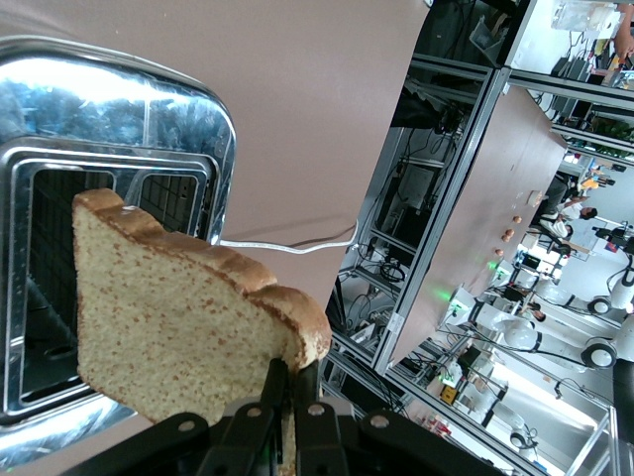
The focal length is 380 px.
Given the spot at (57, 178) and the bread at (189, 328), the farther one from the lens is the spot at (57, 178).
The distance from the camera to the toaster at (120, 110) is 184 mm.
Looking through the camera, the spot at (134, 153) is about 197 mm away.
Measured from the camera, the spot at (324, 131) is 600 mm away.
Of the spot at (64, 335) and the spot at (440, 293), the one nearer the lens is the spot at (64, 335).
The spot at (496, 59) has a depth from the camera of 1139 mm.
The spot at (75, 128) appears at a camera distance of 172 mm.
